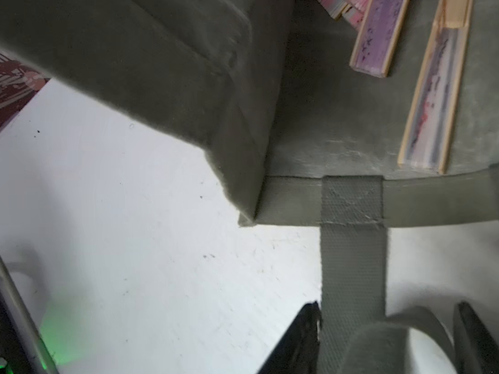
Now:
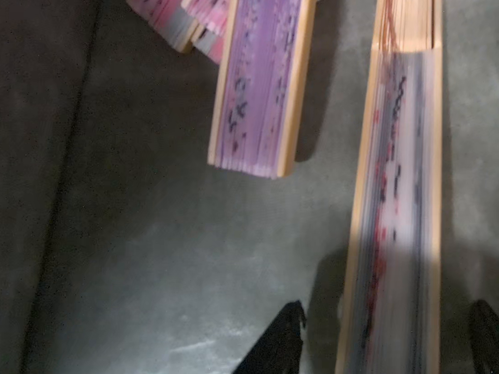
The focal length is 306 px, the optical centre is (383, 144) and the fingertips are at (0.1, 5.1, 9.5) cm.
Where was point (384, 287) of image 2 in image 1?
[425, 124]
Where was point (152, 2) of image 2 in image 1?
out of view
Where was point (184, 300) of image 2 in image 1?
[331, 124]
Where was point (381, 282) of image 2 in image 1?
[424, 123]
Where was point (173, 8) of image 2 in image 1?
out of view
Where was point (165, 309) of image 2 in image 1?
[323, 126]
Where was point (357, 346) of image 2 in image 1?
[409, 146]
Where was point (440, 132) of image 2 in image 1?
[461, 64]
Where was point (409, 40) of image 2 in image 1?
[452, 22]
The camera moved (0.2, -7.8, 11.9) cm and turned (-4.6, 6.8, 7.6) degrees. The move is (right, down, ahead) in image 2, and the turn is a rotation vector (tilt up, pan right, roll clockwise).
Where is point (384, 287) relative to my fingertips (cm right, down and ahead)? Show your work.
Match in image 1: (425, 124)
Lens distortion: small
Without the rotation = (425, 124) rotated by (4.6, -6.8, -7.6) degrees = (384, 96)
Parallax in y = 96 − 287 = -191 px
Pixels from centre = 96 − 144 = -48 px
Depth = (focal length × move down − pixels from centre × move ahead) / parallax = (306 × (-7.8) − (-48) × 11.9) / (-191) = (-2386.8 − (-571.2)) / (-191) = -1815.6 / (-191) = 9.5 cm
Right of the camera ≈ 0.0 cm
Down from the camera ≈ 4.1 cm
From the fingertips = (right, down, depth) − fingertips = (0.0, 4.1, 9.5) − (0.1, 5.1, 9.5) = (-0.1, -1.0, 0.0) cm
Would the fingertips close on that exact spot? yes
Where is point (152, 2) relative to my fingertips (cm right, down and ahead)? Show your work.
Match in image 1: out of view, so can't triangulate
Depth ≈ 12.6 cm
Right of the camera ≈ -9.6 cm
Down from the camera ≈ -5.4 cm
From the fingertips = (right, down, depth) − fingertips = (-9.6, -5.4, 12.6) − (0.1, 5.1, 9.5) = (-9.7, -10.5, 3.1) cm
Would the fingertips close on that exact spot? no
